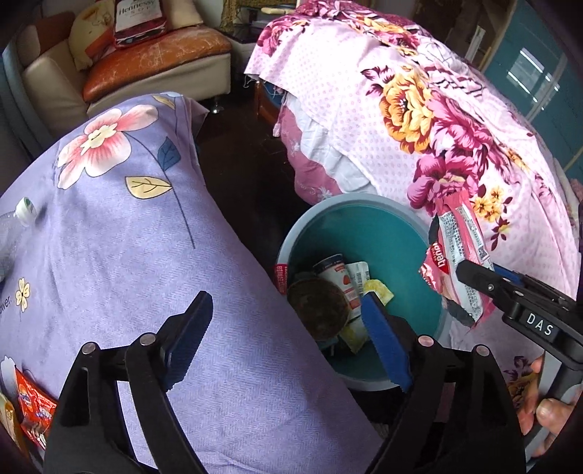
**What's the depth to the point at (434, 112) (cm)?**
21.8 centimetres from the camera.

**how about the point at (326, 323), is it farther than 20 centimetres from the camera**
Yep.

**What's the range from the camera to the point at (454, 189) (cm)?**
That's 23.0 centimetres.

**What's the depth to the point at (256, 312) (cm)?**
The depth is 15.0 centimetres.

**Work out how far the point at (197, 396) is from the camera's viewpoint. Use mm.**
Close to 115 millimetres.

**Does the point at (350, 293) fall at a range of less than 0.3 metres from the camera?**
Nope.

